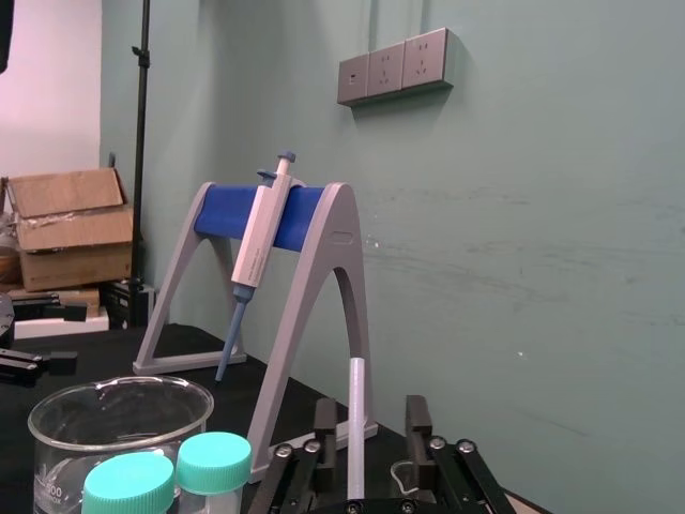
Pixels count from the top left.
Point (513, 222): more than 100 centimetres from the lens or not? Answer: nope
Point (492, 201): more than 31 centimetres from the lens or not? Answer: yep
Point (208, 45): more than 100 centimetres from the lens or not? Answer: yep
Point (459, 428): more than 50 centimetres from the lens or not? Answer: yep
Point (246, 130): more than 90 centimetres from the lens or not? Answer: yep
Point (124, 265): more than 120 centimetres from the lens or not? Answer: yep
